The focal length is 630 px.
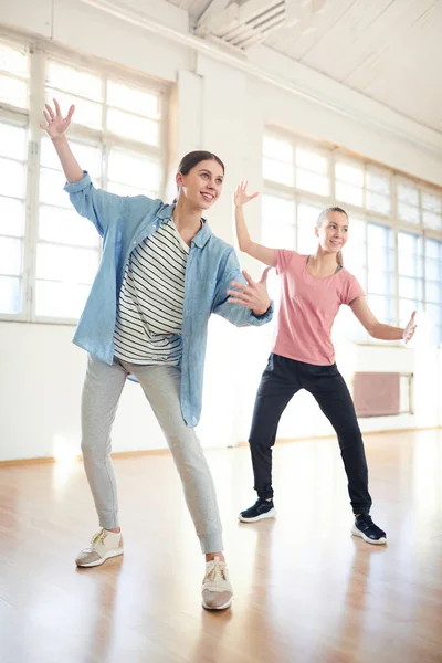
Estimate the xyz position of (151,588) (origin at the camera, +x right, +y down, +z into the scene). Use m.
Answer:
(-0.20, 0.76, 1.85)

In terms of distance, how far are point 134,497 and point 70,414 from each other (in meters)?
1.52

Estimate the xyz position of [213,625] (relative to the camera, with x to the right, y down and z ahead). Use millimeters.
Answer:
(-18, 743, 1586)

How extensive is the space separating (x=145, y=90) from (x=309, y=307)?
3.33 m

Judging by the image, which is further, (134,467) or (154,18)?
(154,18)

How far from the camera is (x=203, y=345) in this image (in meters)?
1.90

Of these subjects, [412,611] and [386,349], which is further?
[386,349]

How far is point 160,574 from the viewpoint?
199 cm

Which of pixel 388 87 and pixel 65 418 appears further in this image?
pixel 388 87

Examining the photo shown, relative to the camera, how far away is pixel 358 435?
2643mm

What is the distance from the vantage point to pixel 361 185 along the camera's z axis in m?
7.20

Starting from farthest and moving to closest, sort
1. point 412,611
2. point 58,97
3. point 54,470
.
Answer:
point 58,97, point 54,470, point 412,611

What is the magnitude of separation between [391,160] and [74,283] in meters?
4.35

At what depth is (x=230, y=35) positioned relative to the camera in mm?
5355

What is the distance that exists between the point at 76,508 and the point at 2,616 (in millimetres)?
1309

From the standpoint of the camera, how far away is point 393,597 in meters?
1.82

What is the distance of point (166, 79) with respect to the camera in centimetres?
521

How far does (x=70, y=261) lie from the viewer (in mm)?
4754

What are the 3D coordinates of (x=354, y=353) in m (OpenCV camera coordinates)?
(1.43, 0.23, 6.73)

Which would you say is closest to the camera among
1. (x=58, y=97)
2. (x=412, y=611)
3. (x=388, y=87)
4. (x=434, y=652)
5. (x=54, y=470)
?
(x=434, y=652)

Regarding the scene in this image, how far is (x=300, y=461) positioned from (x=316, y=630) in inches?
122

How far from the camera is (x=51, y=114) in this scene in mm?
1944

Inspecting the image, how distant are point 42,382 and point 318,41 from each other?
4.19 m
